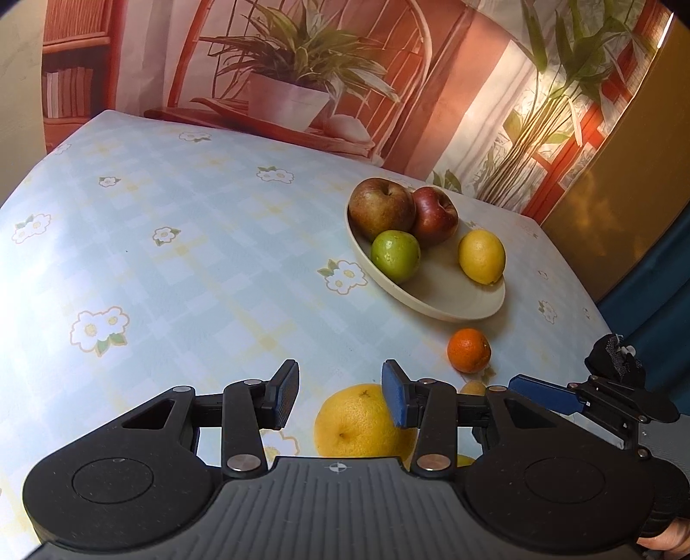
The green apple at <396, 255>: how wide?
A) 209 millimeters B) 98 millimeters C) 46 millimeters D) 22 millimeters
C) 46 millimeters

